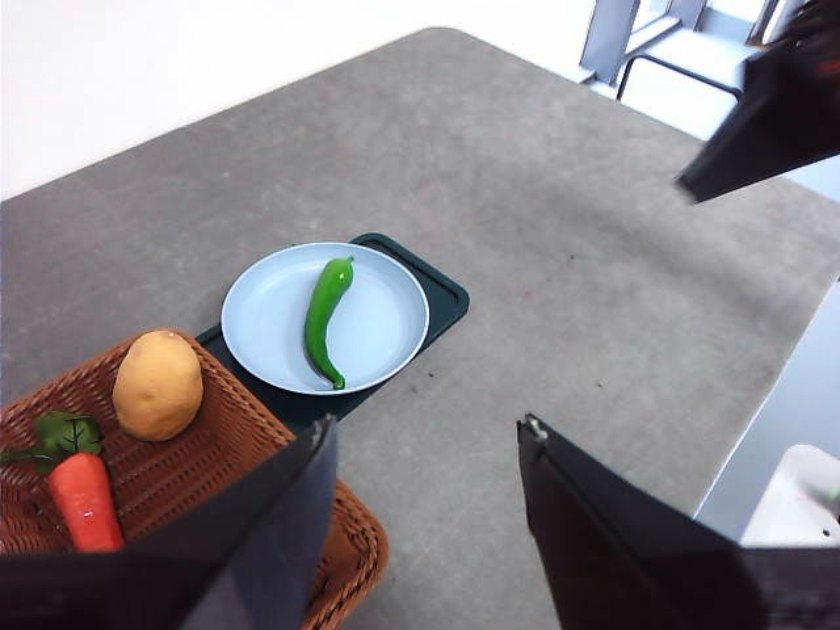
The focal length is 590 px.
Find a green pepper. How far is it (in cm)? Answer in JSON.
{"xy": [336, 276], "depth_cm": 62.4}
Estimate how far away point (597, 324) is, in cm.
64.5
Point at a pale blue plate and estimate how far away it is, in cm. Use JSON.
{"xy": [377, 328], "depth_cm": 61.4}
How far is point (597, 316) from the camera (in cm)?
65.3
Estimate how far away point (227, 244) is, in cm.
68.6
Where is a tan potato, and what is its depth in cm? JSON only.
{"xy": [159, 390], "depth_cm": 45.5}
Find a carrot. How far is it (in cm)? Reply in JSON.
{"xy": [80, 488], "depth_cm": 43.2}
